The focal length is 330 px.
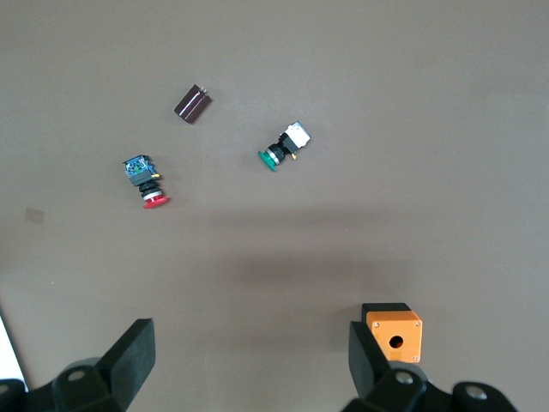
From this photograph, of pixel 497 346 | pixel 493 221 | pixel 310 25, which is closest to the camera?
pixel 310 25

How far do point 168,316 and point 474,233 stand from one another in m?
0.531

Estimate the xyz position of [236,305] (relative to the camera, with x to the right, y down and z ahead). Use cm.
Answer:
(-6.8, 16.7, 56.2)

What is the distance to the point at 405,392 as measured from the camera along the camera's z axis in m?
0.098

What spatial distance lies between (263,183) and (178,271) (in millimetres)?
205

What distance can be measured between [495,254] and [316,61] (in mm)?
430

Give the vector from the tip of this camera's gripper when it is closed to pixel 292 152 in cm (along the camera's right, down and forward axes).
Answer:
(3.5, -14.2, 33.4)

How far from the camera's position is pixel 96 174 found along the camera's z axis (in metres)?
0.528

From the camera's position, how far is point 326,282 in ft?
1.823

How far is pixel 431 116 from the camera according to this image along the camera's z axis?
0.513m

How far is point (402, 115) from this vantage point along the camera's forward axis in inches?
20.18

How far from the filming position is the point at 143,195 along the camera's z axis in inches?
19.94

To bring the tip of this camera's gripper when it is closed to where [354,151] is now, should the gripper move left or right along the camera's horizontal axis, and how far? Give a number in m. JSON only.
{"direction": "right", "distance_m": 0.133}

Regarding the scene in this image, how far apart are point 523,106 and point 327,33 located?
32.6 cm

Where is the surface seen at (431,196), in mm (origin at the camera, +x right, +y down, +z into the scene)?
(249, -17, 533)

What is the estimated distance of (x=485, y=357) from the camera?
0.577 meters

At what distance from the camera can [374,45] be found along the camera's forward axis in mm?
496

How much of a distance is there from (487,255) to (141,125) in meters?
0.601

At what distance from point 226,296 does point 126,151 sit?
0.286 meters

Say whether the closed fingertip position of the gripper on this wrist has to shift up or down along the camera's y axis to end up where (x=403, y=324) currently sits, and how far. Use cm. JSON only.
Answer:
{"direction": "down", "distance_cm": 11.8}

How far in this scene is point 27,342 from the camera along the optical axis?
0.572 metres

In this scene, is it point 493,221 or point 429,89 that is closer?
point 429,89

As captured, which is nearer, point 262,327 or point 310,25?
point 310,25

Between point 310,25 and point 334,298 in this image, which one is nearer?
point 310,25

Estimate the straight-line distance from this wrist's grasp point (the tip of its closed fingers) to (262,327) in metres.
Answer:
0.430

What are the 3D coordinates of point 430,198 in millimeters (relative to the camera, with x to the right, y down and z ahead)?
(248, -14, 533)

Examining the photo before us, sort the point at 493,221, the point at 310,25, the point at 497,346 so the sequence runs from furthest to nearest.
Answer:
the point at 497,346
the point at 493,221
the point at 310,25
